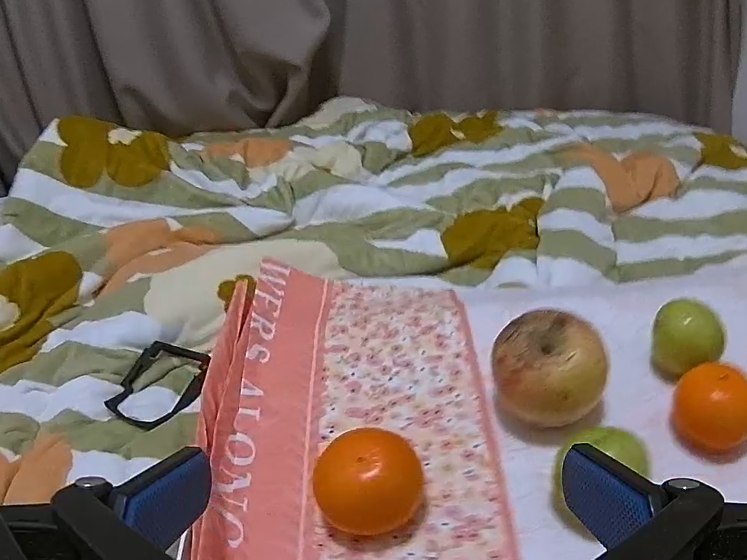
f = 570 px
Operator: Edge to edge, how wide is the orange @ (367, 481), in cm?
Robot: 5.8 cm
